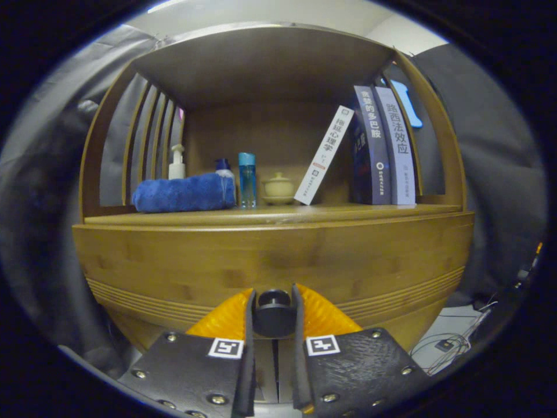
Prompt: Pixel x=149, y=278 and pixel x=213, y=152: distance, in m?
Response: 0.443m

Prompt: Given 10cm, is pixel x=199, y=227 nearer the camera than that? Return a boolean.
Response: False

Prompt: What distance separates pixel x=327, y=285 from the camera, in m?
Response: 0.180m

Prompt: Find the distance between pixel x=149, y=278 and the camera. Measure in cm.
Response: 17.7cm

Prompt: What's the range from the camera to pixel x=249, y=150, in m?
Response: 0.519m

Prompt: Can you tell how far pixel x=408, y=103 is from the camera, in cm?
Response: 57.8cm

